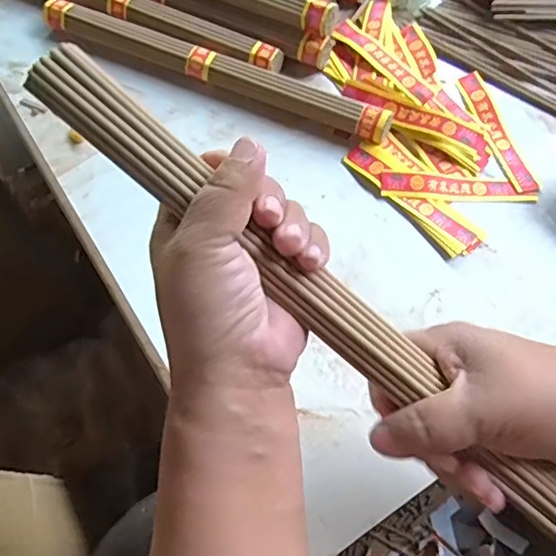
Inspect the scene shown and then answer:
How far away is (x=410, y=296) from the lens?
1.276 ft

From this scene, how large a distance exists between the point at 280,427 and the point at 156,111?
12.36 inches

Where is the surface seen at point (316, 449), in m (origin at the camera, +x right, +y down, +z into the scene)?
(0.024, 0.105, 0.346)

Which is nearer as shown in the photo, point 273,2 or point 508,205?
point 508,205

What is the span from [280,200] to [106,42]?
33.0 centimetres

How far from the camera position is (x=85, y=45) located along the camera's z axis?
49.3cm

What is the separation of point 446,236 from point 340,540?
0.698 ft

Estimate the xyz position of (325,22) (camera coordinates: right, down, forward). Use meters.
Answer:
(0.038, -0.205, 0.451)

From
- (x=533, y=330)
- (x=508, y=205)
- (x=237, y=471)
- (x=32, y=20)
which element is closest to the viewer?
(x=237, y=471)

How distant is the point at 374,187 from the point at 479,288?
0.349 feet

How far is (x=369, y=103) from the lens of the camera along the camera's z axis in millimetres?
445

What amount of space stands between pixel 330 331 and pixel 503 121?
301 millimetres

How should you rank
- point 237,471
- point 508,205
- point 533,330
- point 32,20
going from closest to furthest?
point 237,471 → point 533,330 → point 508,205 → point 32,20

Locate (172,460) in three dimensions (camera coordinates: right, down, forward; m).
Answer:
(-0.044, 0.077, 0.239)

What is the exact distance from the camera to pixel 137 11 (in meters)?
0.492

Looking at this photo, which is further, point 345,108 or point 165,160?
point 345,108

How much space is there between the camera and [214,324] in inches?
8.97

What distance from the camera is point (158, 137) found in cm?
24.7

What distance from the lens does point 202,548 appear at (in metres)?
0.232

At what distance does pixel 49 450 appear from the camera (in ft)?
2.215

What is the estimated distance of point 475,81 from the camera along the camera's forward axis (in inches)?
18.37

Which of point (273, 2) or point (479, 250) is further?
point (273, 2)

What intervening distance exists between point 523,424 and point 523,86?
0.335 meters
